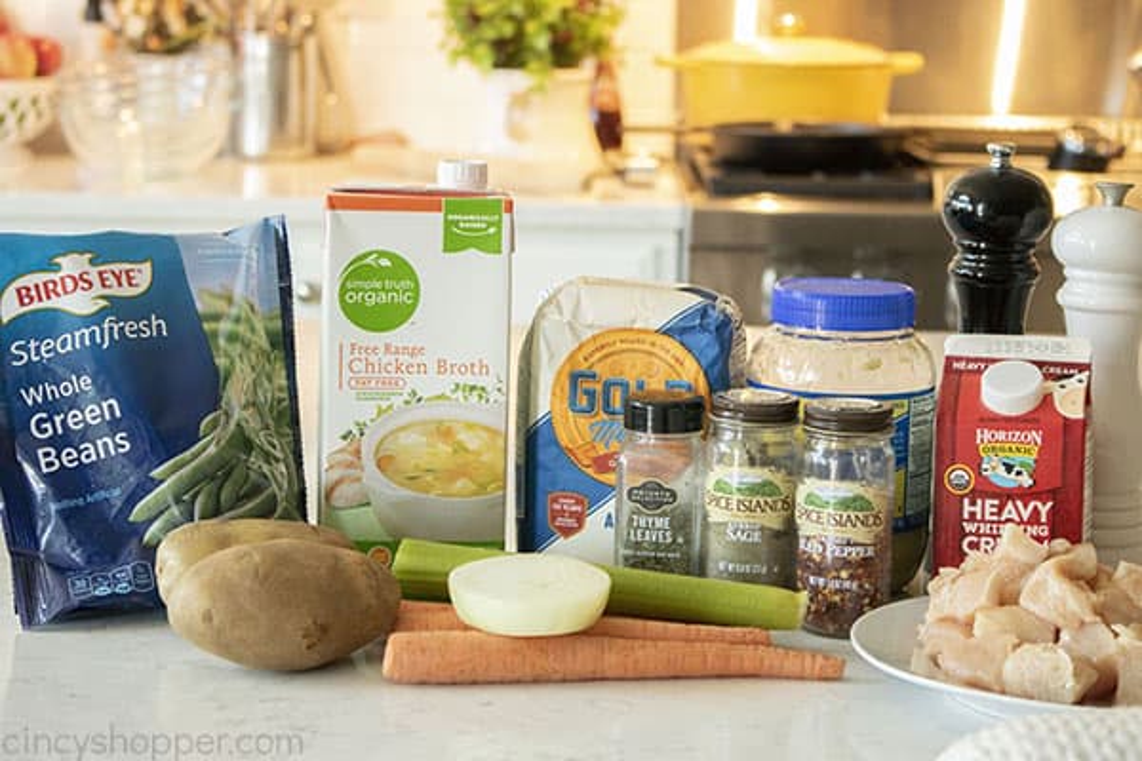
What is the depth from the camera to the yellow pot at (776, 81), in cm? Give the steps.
Edges: (659, 64), (922, 56)
Actual size across the view ≈ 29.8 cm
Size in pixels = √((922 − 659)² + (64 − 56)²) = 263 px
Focal length ≈ 2620 px
Depth = focal length × actual size ÷ size in pixels = 2620 × 29.8 ÷ 263 = 296.9 cm
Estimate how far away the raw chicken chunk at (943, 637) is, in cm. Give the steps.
Edges: (918, 637), (970, 637)
Actual size across the view ≈ 2.4 cm
Size in pixels = 970 − 918 = 52 px
Depth = focal length × actual size ÷ size in pixels = 2620 × 2.4 ÷ 52 = 120.9 cm
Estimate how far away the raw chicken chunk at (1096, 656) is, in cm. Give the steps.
Edges: (1075, 628), (1108, 700)
Actual size across the view ≈ 3.5 cm
Size in pixels = √((1108 − 1075)² + (700 − 628)²) = 79 px
Depth = focal length × actual size ÷ size in pixels = 2620 × 3.5 ÷ 79 = 116.1 cm
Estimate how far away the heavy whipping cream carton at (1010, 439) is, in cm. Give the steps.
Edges: (957, 334), (957, 565)
Actual size across the view ≈ 11.3 cm
Size in pixels = 565 − 334 = 231 px
Depth = focal length × actual size ÷ size in pixels = 2620 × 11.3 ÷ 231 = 128.2 cm
